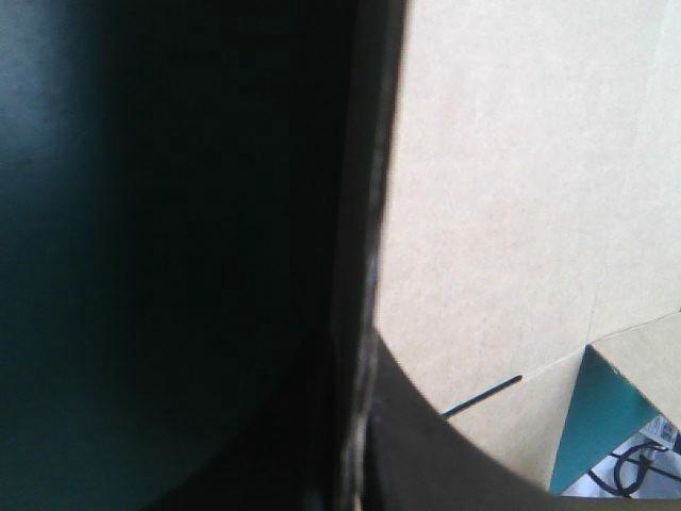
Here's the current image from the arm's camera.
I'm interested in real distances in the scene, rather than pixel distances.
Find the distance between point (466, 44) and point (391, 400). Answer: 5.0 inches
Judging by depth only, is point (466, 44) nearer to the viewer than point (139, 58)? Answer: no
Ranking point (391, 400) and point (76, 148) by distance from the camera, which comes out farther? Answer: point (76, 148)
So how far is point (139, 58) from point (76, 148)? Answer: 0.9 inches
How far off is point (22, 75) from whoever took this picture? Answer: 4.0 inches
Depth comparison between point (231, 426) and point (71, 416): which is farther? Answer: point (231, 426)
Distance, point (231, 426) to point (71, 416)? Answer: 1.8 inches
